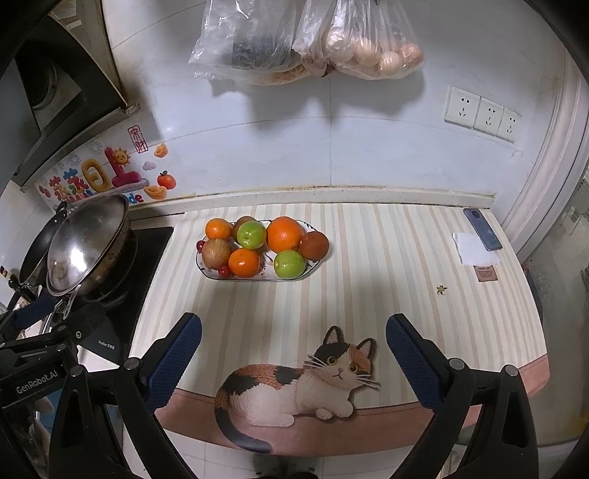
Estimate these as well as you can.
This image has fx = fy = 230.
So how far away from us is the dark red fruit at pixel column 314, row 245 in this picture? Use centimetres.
40.8
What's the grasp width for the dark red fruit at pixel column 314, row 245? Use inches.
2.1
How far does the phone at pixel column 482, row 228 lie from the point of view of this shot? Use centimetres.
47.3
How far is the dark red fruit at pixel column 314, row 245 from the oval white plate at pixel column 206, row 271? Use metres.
0.230
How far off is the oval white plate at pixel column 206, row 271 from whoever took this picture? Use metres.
0.453
